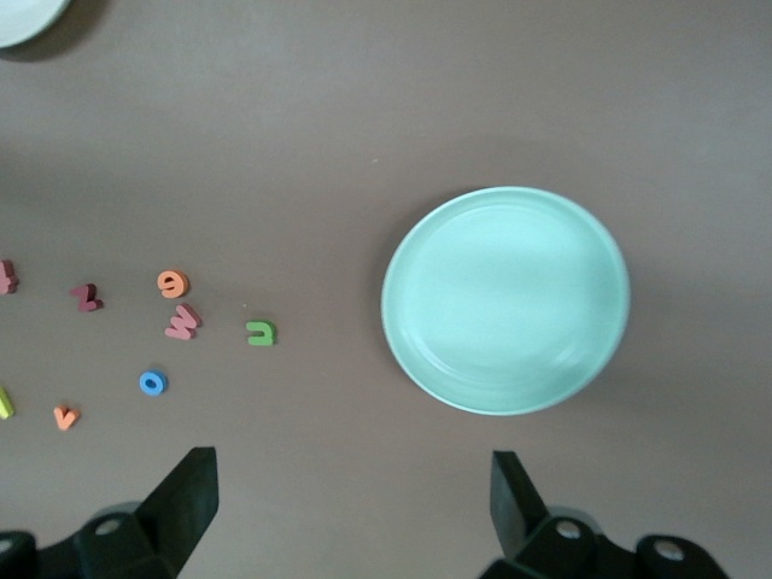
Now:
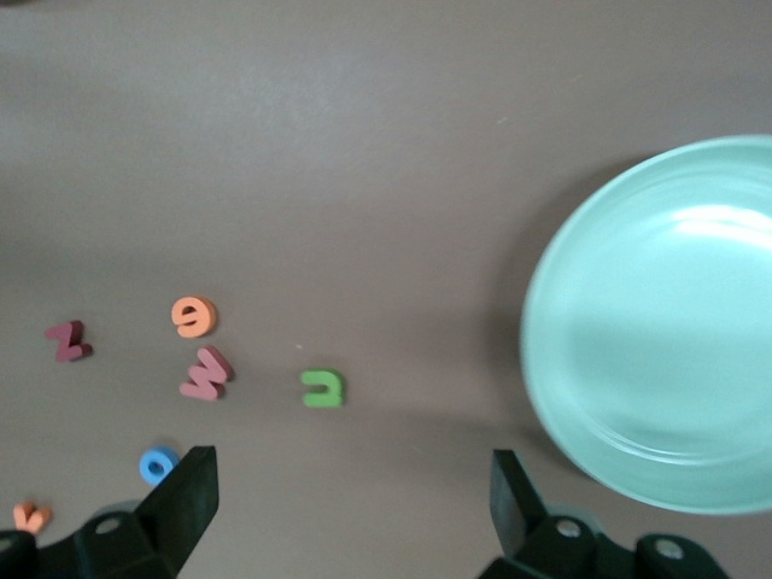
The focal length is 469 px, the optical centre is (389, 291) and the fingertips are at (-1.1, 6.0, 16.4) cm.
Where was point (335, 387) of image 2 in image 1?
[268, 332]
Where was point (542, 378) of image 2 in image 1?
[395, 330]
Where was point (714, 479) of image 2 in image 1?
[512, 394]
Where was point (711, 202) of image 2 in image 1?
[505, 220]
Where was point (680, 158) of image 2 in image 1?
[482, 196]
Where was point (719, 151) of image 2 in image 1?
[505, 193]
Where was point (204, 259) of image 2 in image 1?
[178, 244]
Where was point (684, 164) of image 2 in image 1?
[485, 198]
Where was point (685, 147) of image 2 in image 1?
[484, 190]
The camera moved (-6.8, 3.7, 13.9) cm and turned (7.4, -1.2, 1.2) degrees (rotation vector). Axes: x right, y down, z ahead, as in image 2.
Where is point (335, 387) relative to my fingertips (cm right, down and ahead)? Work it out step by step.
Match in image 1: (268, 332)
Lens distortion: small
With the camera's turn undone = (268, 332) rotated by (-7.4, 1.2, -1.2) degrees = (278, 396)
Disparity in x = 278 - 335 = -57 px
Pixels from centre = 278 - 389 = -111 px
Depth = (focal length * move right - pixels from centre * move ahead) / disparity = (469 * (-6.8) - (-111) * 13.9) / (-57) = (-3189.2 - (-1542.9)) / (-57) = -1646.3 / (-57) = 28.9 cm
Right of the camera = (x - centre x) * depth / focal length = (335 - 389) * 28.9 / 469 = -3.3 cm
Down from the camera = (y - centre y) * depth / focal length = (387 - 291) * 28.9 / 469 = 5.9 cm
Offset = (right, down, depth) - fingertips = (-3.3, 5.9, 28.9) - (-1.1, 6.0, 16.4) = (-2.2, -0.1, 12.5) cm
Between the fingers? no
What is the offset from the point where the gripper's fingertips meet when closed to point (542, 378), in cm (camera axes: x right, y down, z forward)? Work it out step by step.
Match in image 1: (395, 330)
Lens distortion: small
With the camera's turn undone = (395, 330) rotated by (-7.4, 1.2, -1.2) degrees = (407, 392)
Disparity in x = 407 - 542 = -135 px
Pixels from centre = 407 - 389 = 18 px
Depth = (focal length * move right - pixels from centre * move ahead) / disparity = (469 * (-6.8) - 18 * 13.9) / (-135) = (-3189.2 - 250.2) / (-135) = -3439.4 / (-135) = 25.5 cm
Right of the camera = (x - centre x) * depth / focal length = (542 - 389) * 25.5 / 469 = 8.3 cm
Down from the camera = (y - centre y) * depth / focal length = (378 - 291) * 25.5 / 469 = 4.7 cm
Offset = (right, down, depth) - fingertips = (8.3, 4.7, 25.5) - (-1.1, 6.0, 16.4) = (9.4, -1.3, 9.1) cm
Between the fingers? no
